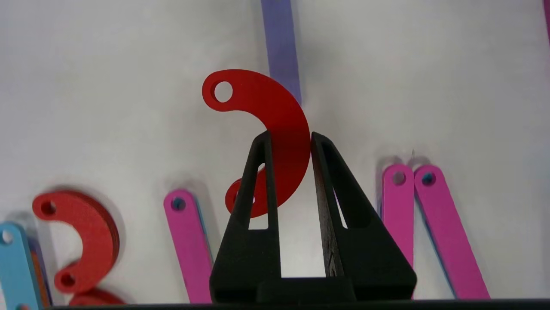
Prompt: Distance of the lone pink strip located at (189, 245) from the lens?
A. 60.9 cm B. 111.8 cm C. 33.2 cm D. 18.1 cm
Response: D

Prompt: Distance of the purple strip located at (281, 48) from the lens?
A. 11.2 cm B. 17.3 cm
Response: B

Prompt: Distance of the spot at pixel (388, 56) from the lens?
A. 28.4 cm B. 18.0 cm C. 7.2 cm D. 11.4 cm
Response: B

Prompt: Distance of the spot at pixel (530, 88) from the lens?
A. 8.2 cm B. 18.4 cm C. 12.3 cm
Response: B

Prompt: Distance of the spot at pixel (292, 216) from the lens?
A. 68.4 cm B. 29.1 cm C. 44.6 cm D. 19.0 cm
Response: D

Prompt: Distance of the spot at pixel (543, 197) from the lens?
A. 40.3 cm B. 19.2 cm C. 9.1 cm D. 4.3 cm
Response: B

